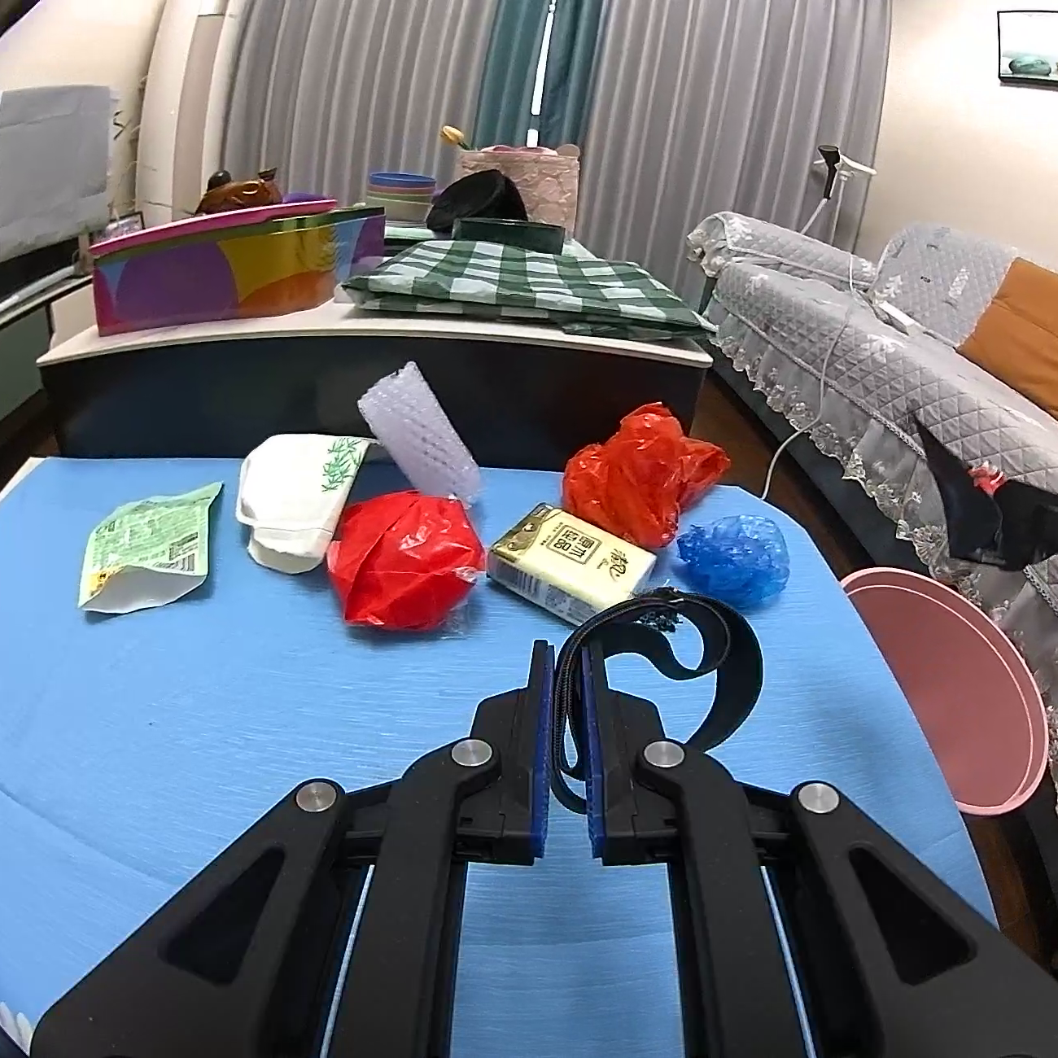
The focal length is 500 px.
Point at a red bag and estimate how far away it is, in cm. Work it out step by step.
Pixel: (630, 487)
Edge pixels: (599, 527), (679, 424)
Size in the image = √((679 − 599)² + (527 − 424)²) = 130 px
Actual size ≈ 7.2 cm
Distance from the camera = focal length × actual size / size in the image = 500 × 7.2 / 130 = 27.7 cm
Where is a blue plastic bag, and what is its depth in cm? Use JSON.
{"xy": [738, 560], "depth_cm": 26.1}
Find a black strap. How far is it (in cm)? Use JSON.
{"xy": [634, 626], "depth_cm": 13.0}
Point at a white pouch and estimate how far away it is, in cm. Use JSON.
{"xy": [295, 479], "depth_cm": 24.8}
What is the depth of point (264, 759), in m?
0.162
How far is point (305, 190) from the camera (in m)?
1.530
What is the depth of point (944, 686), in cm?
38.2
